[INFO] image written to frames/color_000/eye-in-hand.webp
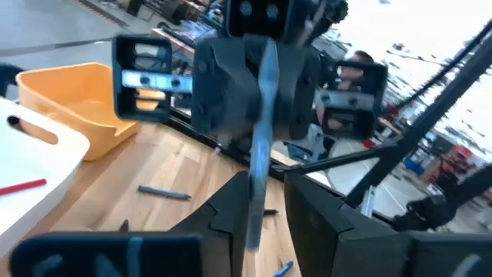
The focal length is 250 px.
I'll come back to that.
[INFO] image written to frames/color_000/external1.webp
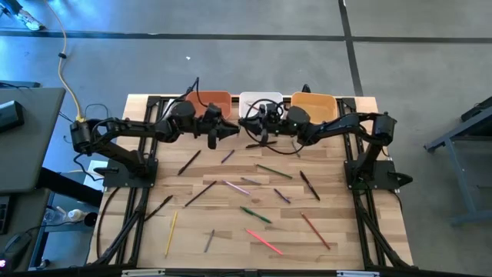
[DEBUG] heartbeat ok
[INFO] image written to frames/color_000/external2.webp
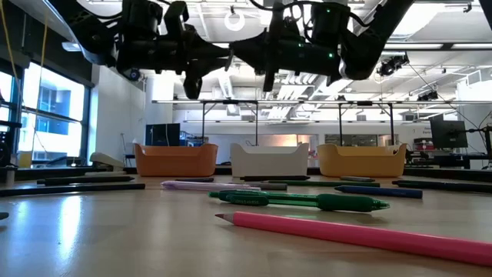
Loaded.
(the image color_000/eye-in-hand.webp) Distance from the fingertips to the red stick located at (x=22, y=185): 0.33 meters.
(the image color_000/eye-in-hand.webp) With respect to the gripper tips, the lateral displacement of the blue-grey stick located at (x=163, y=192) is 0.15 meters to the left.
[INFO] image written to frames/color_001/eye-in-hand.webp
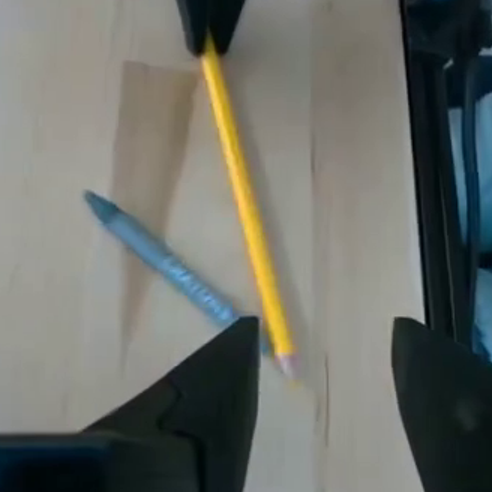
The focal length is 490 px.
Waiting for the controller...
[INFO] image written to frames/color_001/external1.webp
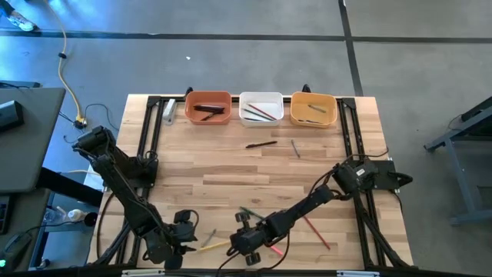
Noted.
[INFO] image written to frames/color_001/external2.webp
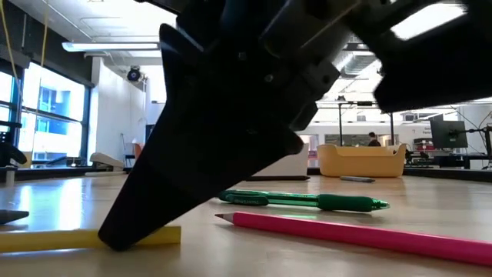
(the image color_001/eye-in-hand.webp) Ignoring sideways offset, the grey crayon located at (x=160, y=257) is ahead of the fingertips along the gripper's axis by 0.08 meters.
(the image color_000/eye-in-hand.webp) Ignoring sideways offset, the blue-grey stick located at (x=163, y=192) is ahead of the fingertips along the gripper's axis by 0.26 meters.
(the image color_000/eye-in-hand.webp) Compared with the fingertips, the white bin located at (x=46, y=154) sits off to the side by 0.26 meters to the left.
